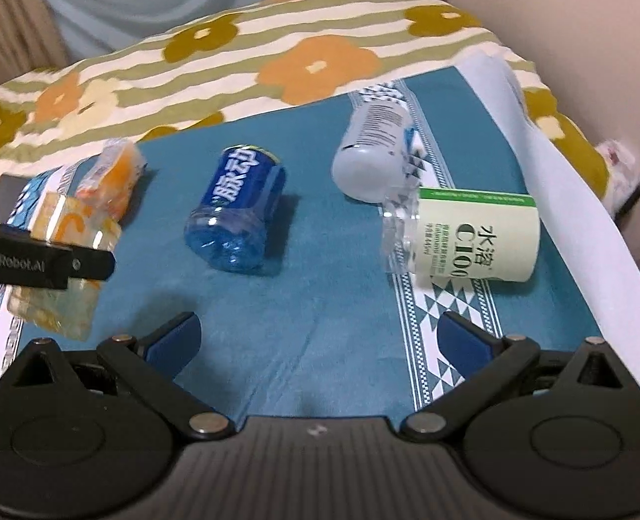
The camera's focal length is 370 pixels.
Could you check if point [360, 37] is closer to the camera than 2000 mm? True or false? true
Tell me the distance between the camera and point [203, 89]. (in millimeters) 809 mm
Of point [376, 267] and point [490, 90], which has the smaller depth? point [376, 267]
What is the depth separation between point [145, 358] and point [368, 403], the farther of the two? (in millimeters) 141 mm
How far do you reckon point [145, 358] is from point [513, 90]? (in millimeters) 367 mm
For this image, determine the depth of point [513, 90]. (in millimeters) 297 mm
Find the distance between point [376, 267] and point [490, 90]. (in millimeters) 249 mm
